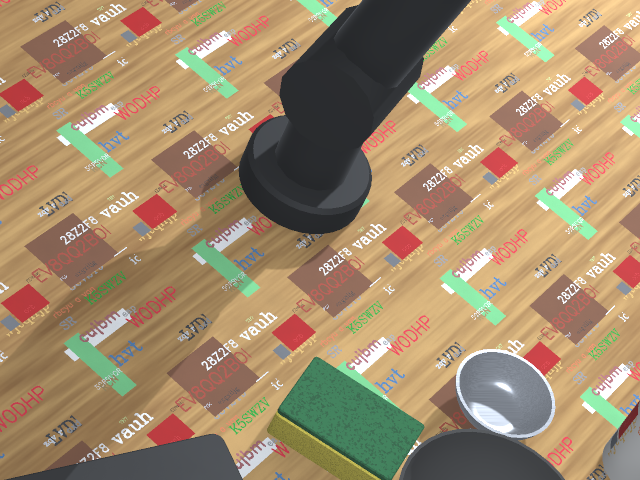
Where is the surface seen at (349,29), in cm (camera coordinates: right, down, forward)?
(2.4, -17.1, 165.0)

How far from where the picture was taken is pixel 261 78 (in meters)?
1.883

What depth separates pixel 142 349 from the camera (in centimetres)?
164.1

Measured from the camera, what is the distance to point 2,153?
5.656 feet

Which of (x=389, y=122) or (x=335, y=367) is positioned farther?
(x=389, y=122)

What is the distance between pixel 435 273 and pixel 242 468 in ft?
0.978

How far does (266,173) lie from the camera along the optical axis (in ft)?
5.771

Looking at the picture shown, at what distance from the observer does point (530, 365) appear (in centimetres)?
172.5

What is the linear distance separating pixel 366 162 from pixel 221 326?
0.737 ft

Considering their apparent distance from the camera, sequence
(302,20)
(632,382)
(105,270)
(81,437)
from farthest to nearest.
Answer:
(302,20) → (632,382) → (105,270) → (81,437)

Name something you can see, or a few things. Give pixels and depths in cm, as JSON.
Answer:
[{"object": "sponge", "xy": [344, 425], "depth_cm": 161.3}]

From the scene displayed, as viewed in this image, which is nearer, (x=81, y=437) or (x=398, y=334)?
(x=81, y=437)

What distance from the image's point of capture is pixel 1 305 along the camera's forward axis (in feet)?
5.325

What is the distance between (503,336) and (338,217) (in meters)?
0.178

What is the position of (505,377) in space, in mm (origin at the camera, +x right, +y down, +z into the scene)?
(158, 117, 1732)

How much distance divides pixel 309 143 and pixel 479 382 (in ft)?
0.817

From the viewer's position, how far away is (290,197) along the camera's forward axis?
5.742ft

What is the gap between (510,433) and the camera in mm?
1701
